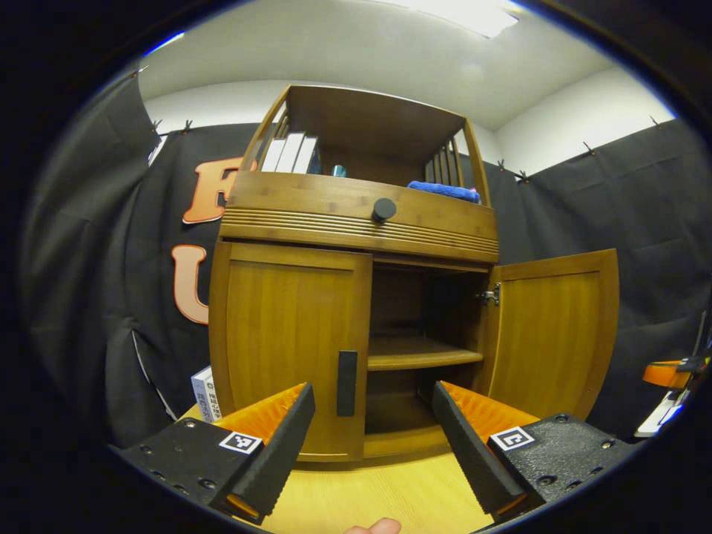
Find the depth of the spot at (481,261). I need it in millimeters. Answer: 447 millimeters
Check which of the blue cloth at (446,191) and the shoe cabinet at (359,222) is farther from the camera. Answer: The blue cloth
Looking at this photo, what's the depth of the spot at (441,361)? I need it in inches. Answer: 16.5 inches
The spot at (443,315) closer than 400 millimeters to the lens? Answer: No
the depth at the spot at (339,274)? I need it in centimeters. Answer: 40.6 centimeters
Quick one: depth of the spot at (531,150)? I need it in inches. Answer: 56.1 inches
